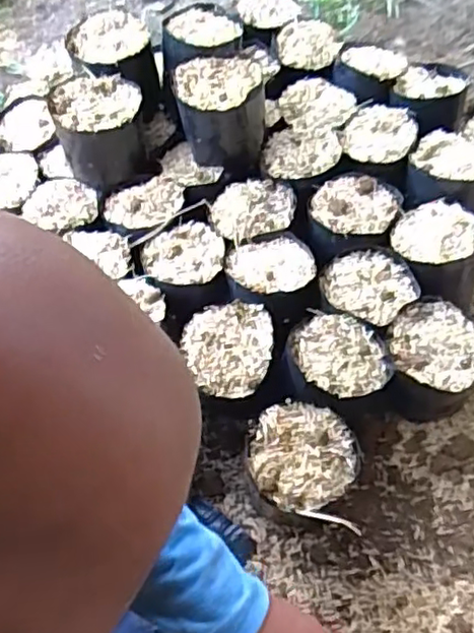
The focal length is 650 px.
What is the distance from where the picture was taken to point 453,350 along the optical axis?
0.602 meters

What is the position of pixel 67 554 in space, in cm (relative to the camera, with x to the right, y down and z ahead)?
(-4.8, 6.8, 18.8)

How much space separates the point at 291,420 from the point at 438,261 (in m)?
0.232

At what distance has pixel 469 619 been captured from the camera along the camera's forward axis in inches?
22.22

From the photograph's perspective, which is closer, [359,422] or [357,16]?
[359,422]

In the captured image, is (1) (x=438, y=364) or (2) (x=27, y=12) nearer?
(1) (x=438, y=364)

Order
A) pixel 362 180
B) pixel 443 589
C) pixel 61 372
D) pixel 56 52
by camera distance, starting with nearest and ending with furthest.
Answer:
pixel 61 372
pixel 443 589
pixel 362 180
pixel 56 52

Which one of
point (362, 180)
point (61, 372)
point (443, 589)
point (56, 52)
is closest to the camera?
point (61, 372)

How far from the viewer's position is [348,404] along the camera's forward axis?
1.985ft

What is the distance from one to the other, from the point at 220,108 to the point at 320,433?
34.5 cm

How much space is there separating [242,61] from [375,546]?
505 mm

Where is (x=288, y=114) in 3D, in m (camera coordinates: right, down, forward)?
(0.063, -0.247, 0.785)

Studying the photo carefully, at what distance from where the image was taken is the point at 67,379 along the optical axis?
170 mm

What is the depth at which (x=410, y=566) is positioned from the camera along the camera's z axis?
1.962ft

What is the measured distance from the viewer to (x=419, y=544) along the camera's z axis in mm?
610

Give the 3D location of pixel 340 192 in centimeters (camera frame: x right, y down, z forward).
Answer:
(11.3, -13.6, 71.0)

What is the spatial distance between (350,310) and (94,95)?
36.0 cm

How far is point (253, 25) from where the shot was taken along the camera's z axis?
86.3 cm

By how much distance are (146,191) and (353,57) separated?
335 millimetres

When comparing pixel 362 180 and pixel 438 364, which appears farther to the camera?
pixel 362 180

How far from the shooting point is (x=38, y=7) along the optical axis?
1049mm

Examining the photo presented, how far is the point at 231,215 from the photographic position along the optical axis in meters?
0.712

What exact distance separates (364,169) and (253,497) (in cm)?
37.5
